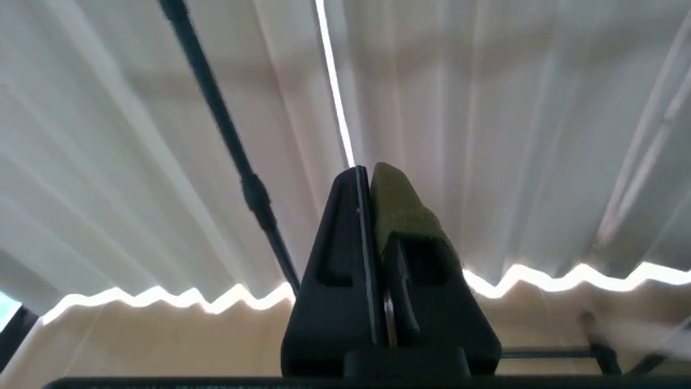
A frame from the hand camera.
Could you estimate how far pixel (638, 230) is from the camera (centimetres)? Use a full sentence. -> Along the camera's viewing axis, pixel (638, 230) is 93.7 cm out.
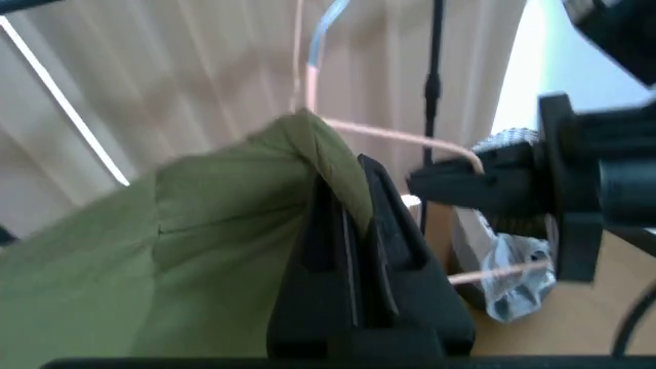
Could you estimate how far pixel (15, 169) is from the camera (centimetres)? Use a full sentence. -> Along the camera's viewing axis, pixel (15, 169) is 65.8 cm out.
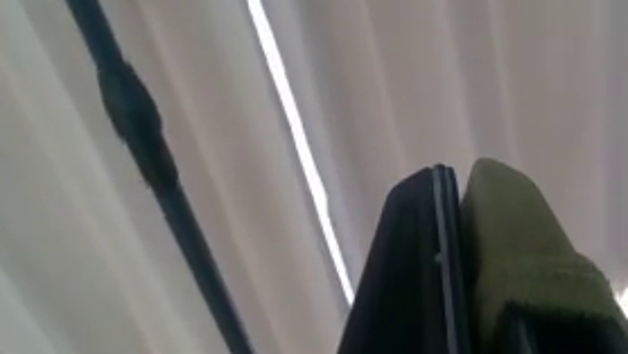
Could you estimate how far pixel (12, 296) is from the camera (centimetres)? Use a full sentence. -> Along the camera's viewing axis, pixel (12, 296) is 99.4 cm out.
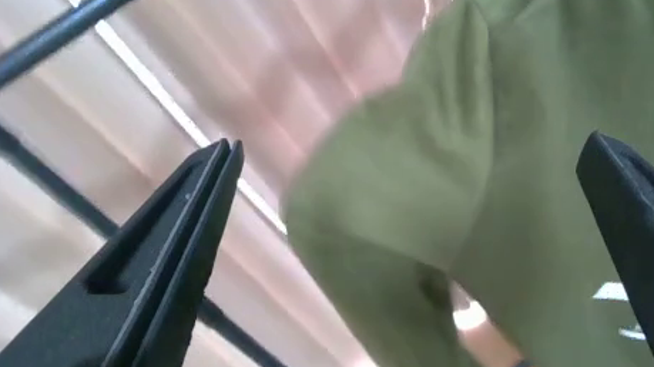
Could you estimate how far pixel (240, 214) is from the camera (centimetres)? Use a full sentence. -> Along the camera's viewing axis, pixel (240, 214) is 88.9 cm out.
